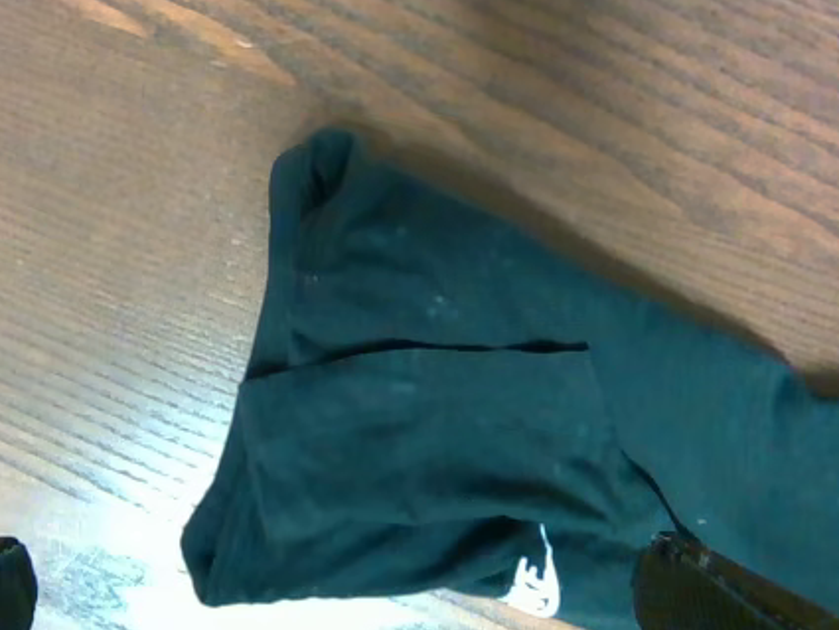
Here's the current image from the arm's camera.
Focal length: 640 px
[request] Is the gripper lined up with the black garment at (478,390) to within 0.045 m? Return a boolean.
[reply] False
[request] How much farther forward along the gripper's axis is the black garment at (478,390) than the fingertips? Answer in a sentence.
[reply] Ignoring sideways offset, the black garment at (478,390) is ahead of the fingertips along the gripper's axis by 0.145 m.
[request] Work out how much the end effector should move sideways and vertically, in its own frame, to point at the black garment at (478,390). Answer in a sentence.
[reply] It's 0.055 m right and 0.054 m down in the gripper's frame.
